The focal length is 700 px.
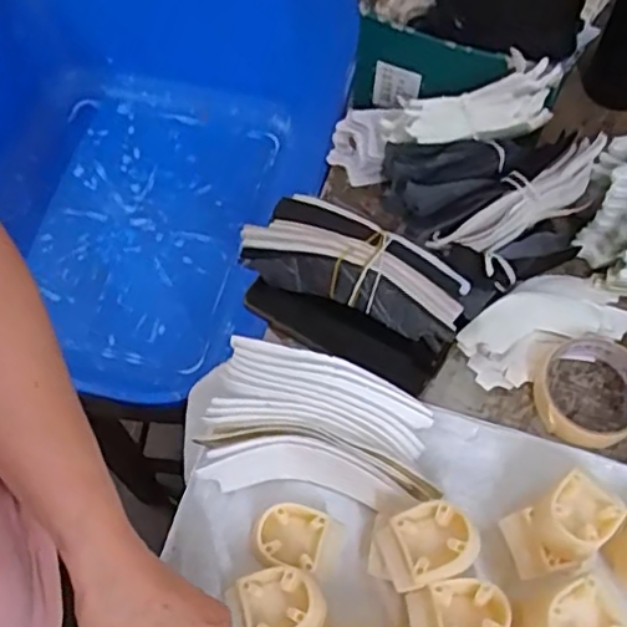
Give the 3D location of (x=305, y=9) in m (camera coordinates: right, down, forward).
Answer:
(-0.007, -0.349, 0.920)

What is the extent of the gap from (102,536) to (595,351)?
1.343ft

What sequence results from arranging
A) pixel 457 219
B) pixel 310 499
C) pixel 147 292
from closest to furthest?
pixel 310 499, pixel 457 219, pixel 147 292

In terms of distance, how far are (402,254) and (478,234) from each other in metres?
0.065

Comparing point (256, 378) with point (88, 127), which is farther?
point (88, 127)

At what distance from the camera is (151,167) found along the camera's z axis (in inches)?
38.51

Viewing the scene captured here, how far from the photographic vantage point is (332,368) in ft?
1.695

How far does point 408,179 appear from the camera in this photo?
0.582 metres

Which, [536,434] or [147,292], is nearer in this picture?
[536,434]

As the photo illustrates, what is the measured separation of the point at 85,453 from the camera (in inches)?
12.89

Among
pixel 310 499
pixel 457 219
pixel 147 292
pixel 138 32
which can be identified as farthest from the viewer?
pixel 138 32

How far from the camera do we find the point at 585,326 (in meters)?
0.570

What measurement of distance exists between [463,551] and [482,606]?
40 mm

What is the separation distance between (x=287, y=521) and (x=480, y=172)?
12.23 inches

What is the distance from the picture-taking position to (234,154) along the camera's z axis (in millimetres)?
1013

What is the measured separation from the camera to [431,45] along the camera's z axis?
605 millimetres

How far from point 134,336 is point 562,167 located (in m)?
0.528

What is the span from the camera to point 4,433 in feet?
1.040

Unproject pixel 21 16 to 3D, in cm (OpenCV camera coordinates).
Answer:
(-37.8, -37.1, 101.4)

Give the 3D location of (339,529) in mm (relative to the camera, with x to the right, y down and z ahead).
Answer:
(19, 158, 485)

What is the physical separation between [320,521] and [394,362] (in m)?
0.161

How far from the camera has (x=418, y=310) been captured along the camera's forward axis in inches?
20.60
